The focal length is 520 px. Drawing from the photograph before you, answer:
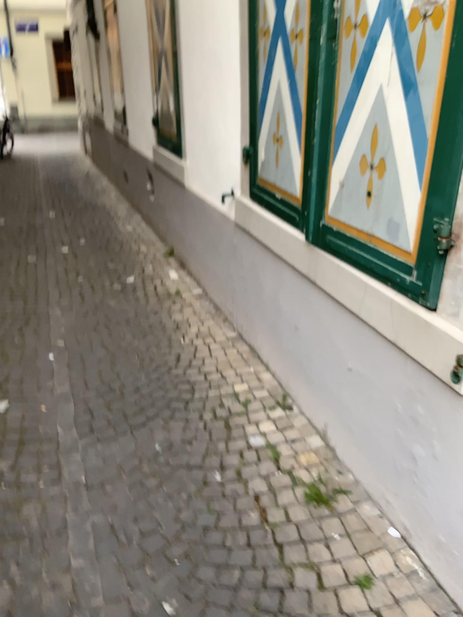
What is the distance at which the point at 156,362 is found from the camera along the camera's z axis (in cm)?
300

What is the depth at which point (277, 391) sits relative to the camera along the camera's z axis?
8.62 feet

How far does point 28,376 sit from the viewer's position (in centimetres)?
291

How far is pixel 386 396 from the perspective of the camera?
1751 mm

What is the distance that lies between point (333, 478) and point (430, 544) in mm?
492

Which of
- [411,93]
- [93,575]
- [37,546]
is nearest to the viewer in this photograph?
[411,93]

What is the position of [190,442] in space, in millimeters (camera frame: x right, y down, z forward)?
(-182, 596, 2334)

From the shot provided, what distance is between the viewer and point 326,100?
6.07 ft

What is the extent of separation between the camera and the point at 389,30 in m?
1.48

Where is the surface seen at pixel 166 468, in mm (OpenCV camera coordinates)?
(-272, 670, 2188)

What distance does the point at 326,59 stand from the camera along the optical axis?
1814 millimetres

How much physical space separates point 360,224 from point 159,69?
322cm

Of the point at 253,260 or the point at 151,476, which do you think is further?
the point at 253,260

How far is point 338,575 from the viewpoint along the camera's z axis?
65.4 inches

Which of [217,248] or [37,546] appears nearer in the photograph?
[37,546]

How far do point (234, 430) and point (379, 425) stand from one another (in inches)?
30.4

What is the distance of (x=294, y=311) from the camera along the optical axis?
239 cm

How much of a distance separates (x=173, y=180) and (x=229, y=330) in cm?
169

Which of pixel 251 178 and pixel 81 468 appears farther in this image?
pixel 251 178

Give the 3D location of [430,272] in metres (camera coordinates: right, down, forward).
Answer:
(0.56, -0.10, 1.46)

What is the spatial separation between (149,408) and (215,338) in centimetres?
77

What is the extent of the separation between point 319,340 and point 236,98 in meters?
1.41

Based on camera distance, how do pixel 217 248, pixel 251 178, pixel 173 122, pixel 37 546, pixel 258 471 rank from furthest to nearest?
pixel 173 122 → pixel 217 248 → pixel 251 178 → pixel 258 471 → pixel 37 546
